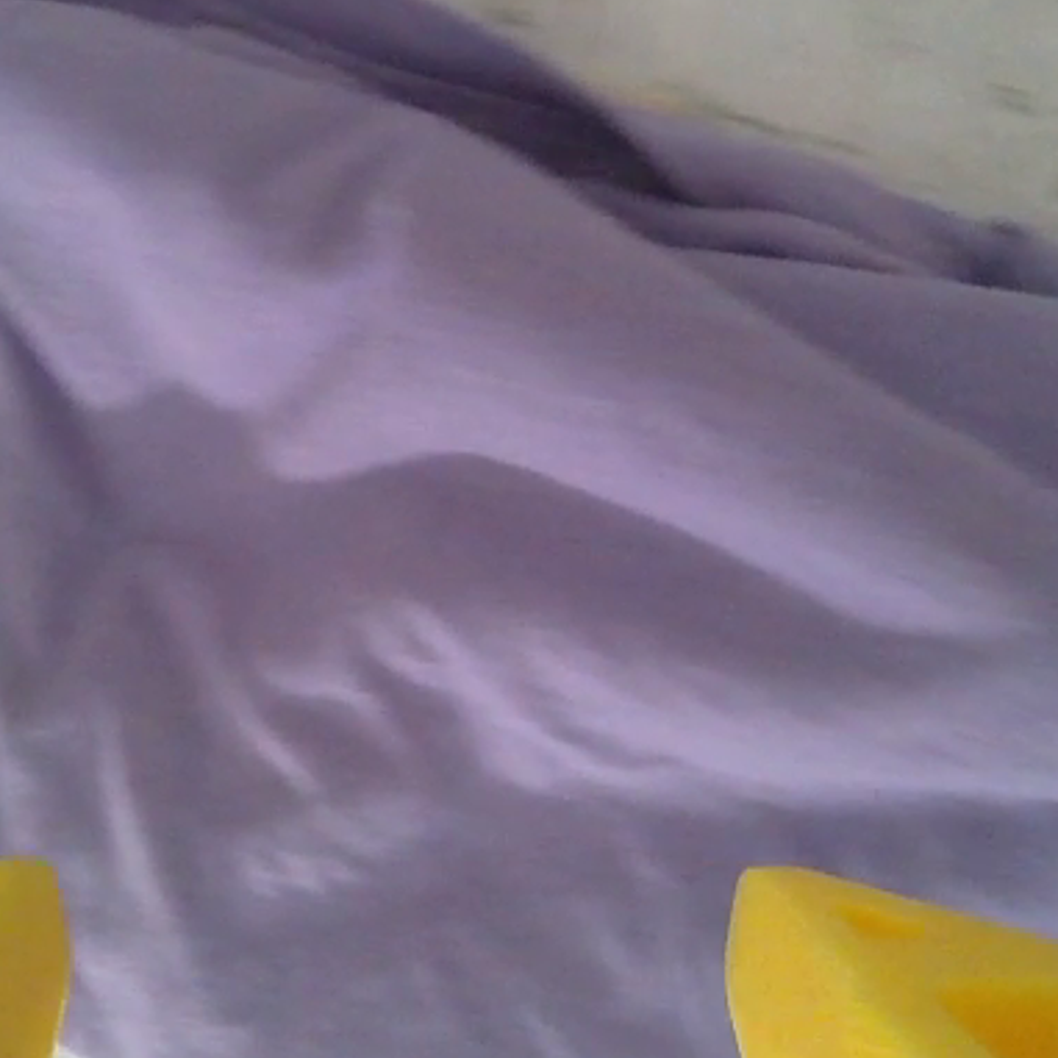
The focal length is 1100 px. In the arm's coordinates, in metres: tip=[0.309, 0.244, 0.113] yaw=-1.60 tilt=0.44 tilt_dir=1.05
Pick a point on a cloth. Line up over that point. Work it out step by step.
Cloth: at (412, 509)
Where the gripper would land: (581, 659)
Gap right in the picture ~ -0.029 m
Gap up in the picture ~ 0.017 m
Picture right, in the arm's axes = (cos(yaw), sin(yaw)) = (cos(-1.60), sin(-1.60)) = (-0.029, -1.000)
Picture up, in the arm's axes = (-sin(yaw), cos(yaw)) = (1.000, -0.029)
Move = gap right * picture right + gap up * picture up = -0.029 * (-0.029, -1.000) + 0.017 * (1.000, -0.029) = (0.018, 0.029) m
New position = tip + move = (0.309, 0.244) + (0.018, 0.029) = (0.327, 0.273) m
Length of the move = sqrt(0.018**2 + 0.029**2) = 0.034 m
Already lined up (within 0.02 m)? 0.034 >= 0.02, so no
